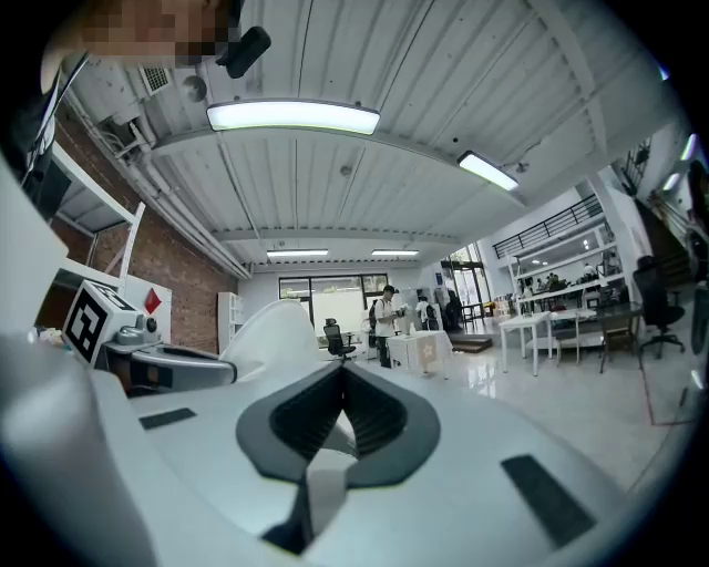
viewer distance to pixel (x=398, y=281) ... 4.77 metres
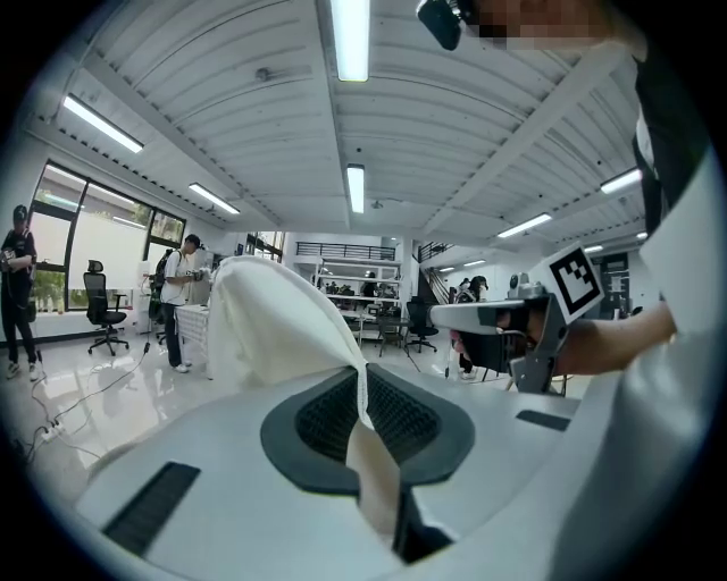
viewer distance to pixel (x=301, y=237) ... 4.94 metres
